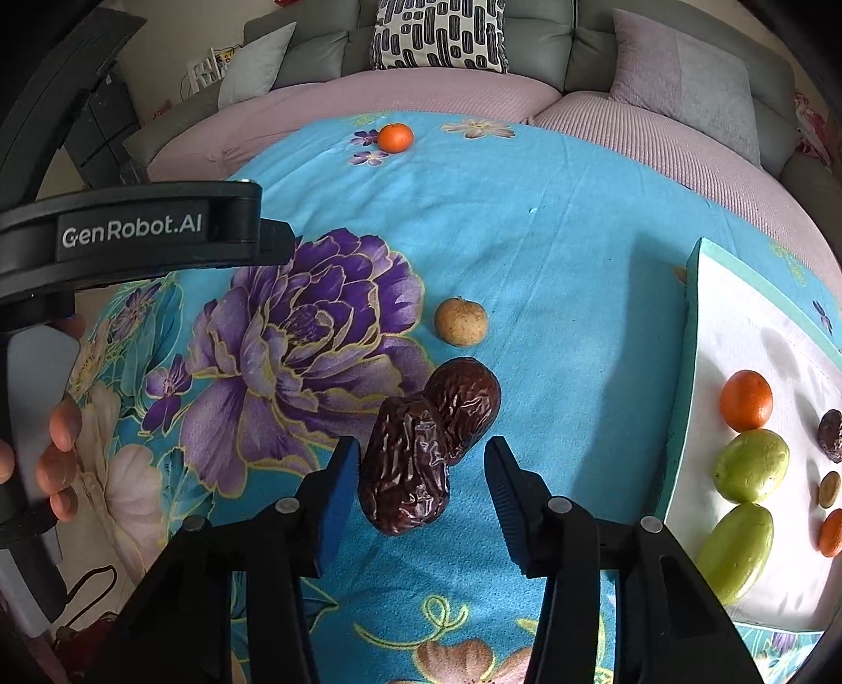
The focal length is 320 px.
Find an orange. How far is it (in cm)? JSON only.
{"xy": [395, 138], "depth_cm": 28.5}
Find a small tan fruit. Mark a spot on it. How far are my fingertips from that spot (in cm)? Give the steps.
Where the fingertips would meet: at (422, 450), depth ≈ 12.9 cm
Small tan fruit: at (462, 329), depth ≈ 15.5 cm
Ahead = object depth − fingertip depth = 15.5 − 12.9 = 2.6 cm
Right of the fingertips ≈ 2.0 cm
Down from the fingertips ≈ -5.2 cm
Distance = √(ahead² + right² + down²) = √(2.6² + 2.0² + (-5.2)²) = 6.1 cm
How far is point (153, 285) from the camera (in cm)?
23.3
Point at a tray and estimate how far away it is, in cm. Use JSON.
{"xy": [684, 369], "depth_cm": 13.2}
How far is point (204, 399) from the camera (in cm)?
16.6
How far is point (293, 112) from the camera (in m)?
0.536
